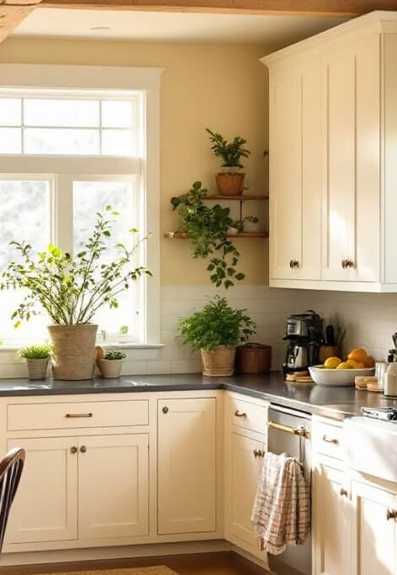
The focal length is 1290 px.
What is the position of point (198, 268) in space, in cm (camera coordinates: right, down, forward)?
(0, -11, 725)

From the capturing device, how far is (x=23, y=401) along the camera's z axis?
6304mm

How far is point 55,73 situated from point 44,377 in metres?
1.63

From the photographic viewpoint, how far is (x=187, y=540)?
663 centimetres

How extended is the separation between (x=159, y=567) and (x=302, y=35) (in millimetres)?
2910

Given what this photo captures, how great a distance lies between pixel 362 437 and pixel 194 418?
180 centimetres

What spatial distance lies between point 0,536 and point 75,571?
2.93 metres

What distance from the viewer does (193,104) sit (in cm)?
722

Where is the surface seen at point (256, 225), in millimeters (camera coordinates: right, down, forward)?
(325, -347, 7302)

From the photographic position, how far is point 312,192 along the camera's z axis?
6359 mm

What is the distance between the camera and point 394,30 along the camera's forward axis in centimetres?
568

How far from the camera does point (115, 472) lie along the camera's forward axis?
21.2 ft

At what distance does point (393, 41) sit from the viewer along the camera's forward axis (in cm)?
569

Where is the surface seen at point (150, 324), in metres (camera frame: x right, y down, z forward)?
(-0.26, 0.21, 7.13)

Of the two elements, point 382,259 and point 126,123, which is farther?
point 126,123

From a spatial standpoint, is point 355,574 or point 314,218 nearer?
point 355,574

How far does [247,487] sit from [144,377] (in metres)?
0.99

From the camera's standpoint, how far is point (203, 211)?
7111 mm

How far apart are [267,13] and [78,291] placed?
194 centimetres

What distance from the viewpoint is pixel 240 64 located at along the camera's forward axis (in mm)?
7286

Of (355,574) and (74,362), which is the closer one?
(355,574)
